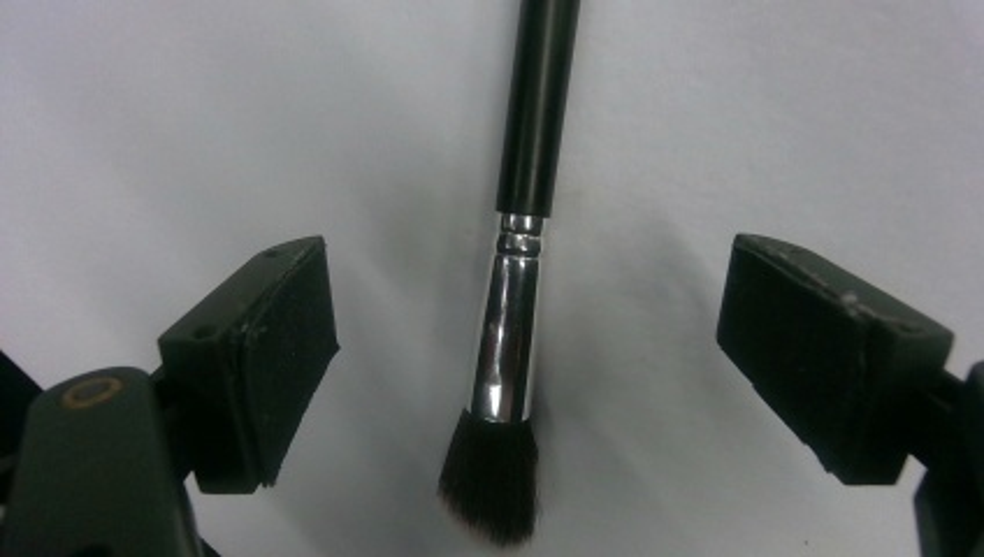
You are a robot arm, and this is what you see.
With fingers that open to 1 in, is the silver ferrule too wide for the gripper to close around it? (yes/no)
No

Considering only the image's vertical axis, to reach the silver ferrule, which way does the black handle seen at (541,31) need to move?
Down

